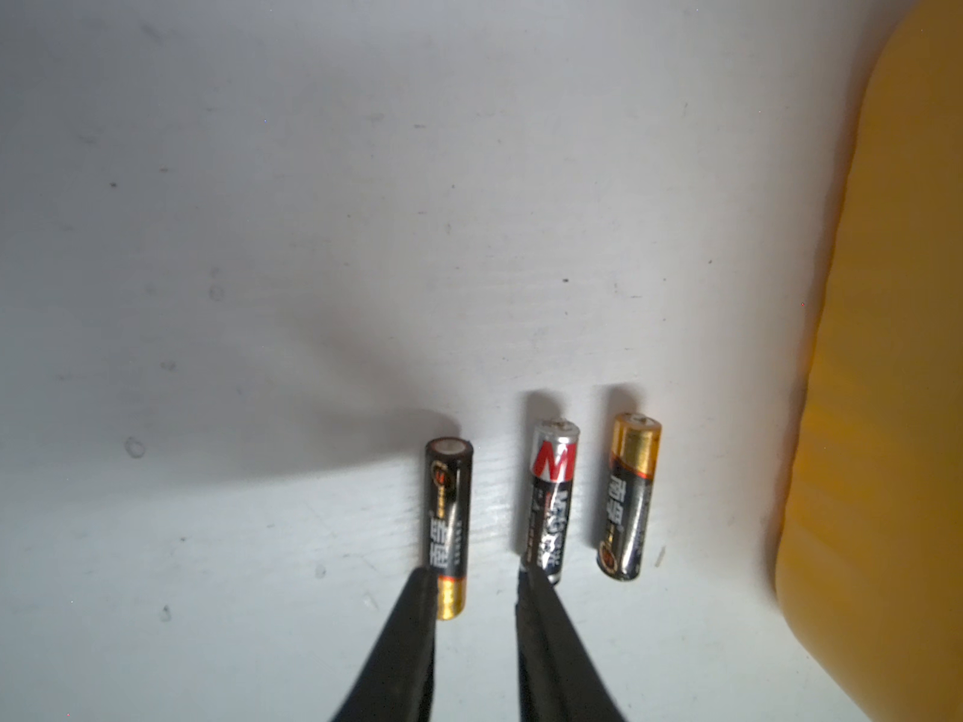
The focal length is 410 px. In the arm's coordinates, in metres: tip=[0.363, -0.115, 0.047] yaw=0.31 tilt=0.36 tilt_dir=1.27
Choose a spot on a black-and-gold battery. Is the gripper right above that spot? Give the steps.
Black-and-gold battery: pixel (449, 532)
Going straight down, the gripper lands at: (466, 530)
Gap right in the picture ≈ -0.004 m
Gap up in the picture ≈ 0.000 m
Picture right, in the arm's axes = (cos(yaw), sin(yaw)) = (cos(0.31), sin(0.31)) = (0.952, 0.305)
Picture up, in the arm's axes = (-sin(yaw), cos(yaw)) = (-0.305, 0.952)
Move = gap right * picture right + gap up * picture up = -0.004 * (0.952, 0.305) + 0.000 * (-0.305, 0.952) = (-0.004, -0.001) m
New position = tip + move = (0.363, -0.115) + (-0.004, -0.001) = (0.359, -0.116) m
Length of the move = sqrt((-0.004)^2 + (-0.001)^2) = 0.004 m
Lined up (within 0.02 m)? 0.004 < 0.02, so yes
